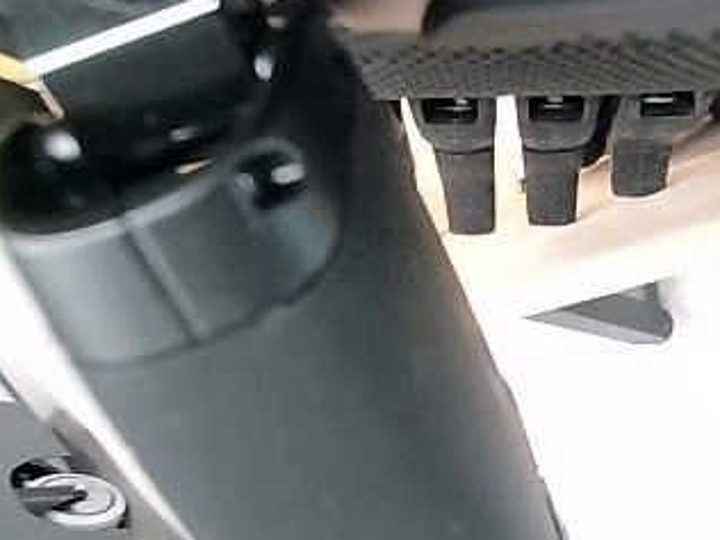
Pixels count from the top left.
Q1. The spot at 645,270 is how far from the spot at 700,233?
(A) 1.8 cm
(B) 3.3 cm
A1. (A)

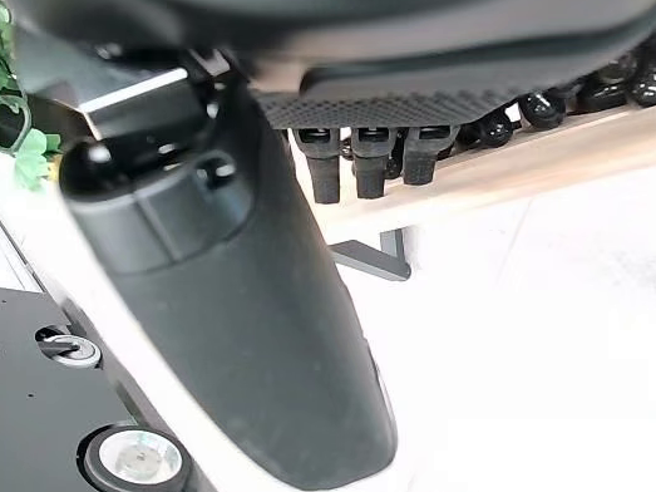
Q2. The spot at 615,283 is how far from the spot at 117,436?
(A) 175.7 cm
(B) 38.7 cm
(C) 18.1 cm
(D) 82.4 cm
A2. (D)

